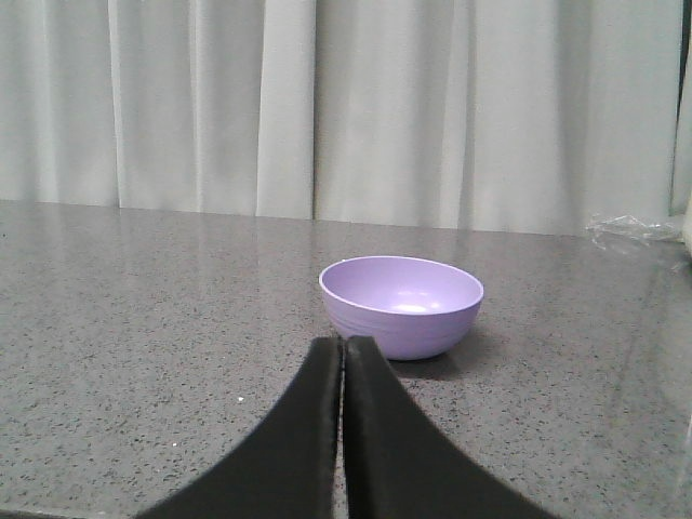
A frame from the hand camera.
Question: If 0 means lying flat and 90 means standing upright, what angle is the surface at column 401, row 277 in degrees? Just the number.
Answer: 70

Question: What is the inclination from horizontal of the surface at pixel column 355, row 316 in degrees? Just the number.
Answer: 72

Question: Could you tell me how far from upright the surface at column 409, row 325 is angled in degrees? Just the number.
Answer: 15

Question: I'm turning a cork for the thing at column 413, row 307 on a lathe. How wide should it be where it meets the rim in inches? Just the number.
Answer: 5

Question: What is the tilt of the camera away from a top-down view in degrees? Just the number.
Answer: 72

